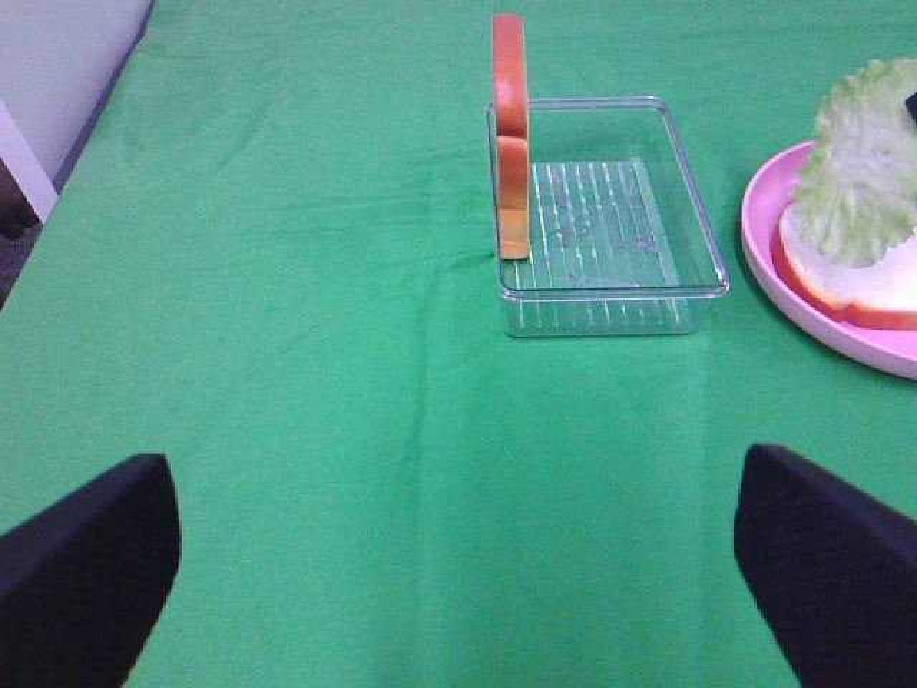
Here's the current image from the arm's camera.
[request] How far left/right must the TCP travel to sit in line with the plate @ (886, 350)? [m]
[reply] 0.246 m right
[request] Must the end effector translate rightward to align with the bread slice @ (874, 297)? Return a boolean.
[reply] true
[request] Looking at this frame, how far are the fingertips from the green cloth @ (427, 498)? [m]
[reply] 0.270 m
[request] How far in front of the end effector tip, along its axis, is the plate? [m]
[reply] 0.263 m
